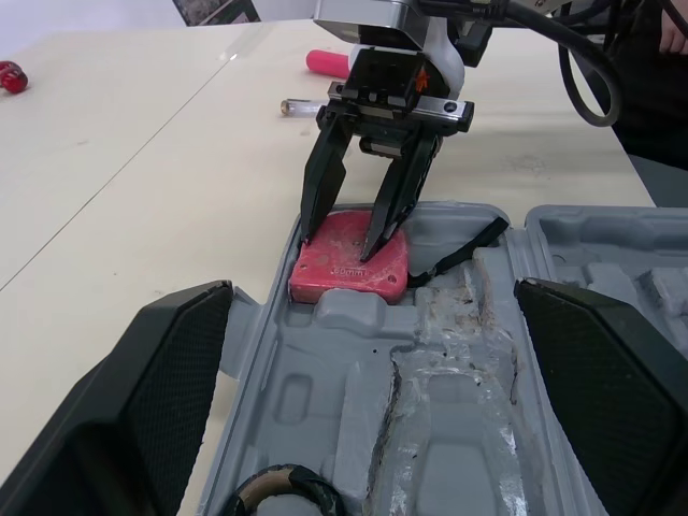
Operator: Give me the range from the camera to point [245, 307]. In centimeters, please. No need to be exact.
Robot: Roughly 20 cm from the viewpoint.
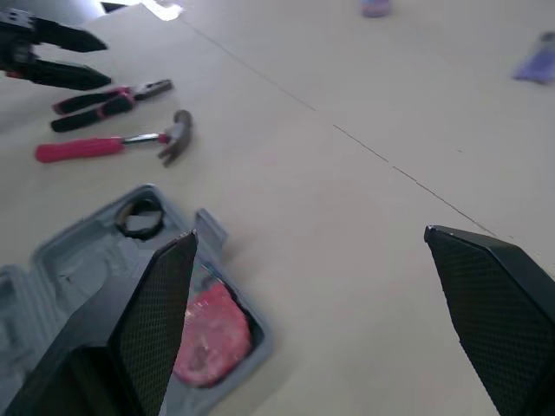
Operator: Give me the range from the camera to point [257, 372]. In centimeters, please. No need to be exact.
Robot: Roughly 22 cm from the viewpoint.
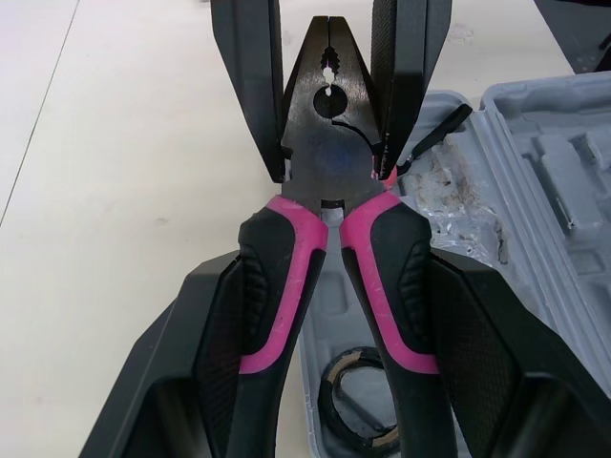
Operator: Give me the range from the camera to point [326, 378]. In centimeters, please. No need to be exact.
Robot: Roughly 17 cm from the viewpoint.
